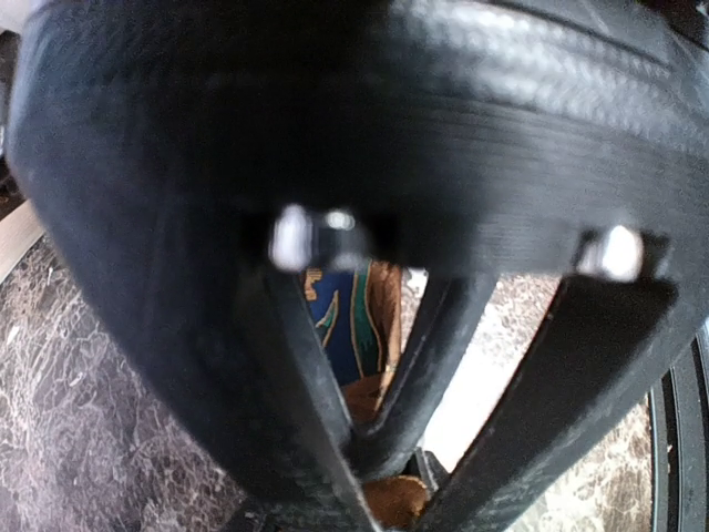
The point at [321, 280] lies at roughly 4.8in from the camera.
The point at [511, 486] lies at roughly 1.4in from the camera.
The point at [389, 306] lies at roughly 4.6in from the camera.
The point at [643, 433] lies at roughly 4.3in from the camera.
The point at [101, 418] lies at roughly 3.9in from the camera.
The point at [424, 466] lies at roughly 3.2in from the camera.
